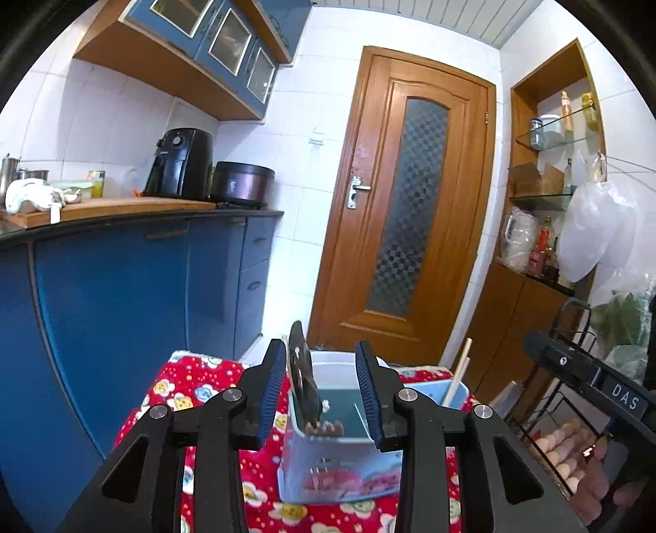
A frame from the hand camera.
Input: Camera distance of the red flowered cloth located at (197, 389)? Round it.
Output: I'd estimate 33 centimetres.
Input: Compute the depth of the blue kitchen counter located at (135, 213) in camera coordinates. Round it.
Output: I'd estimate 39 centimetres.
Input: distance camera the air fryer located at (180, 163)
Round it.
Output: 72 centimetres or so.
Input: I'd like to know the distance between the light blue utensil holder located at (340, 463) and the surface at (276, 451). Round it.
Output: Somewhere around 14 centimetres.
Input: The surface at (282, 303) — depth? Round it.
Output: Approximately 151 centimetres.
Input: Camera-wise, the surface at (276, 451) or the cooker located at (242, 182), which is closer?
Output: The surface at (276, 451) is closest.
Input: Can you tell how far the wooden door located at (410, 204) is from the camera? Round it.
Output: Maybe 128 centimetres.
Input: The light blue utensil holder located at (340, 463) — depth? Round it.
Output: Around 17 centimetres.
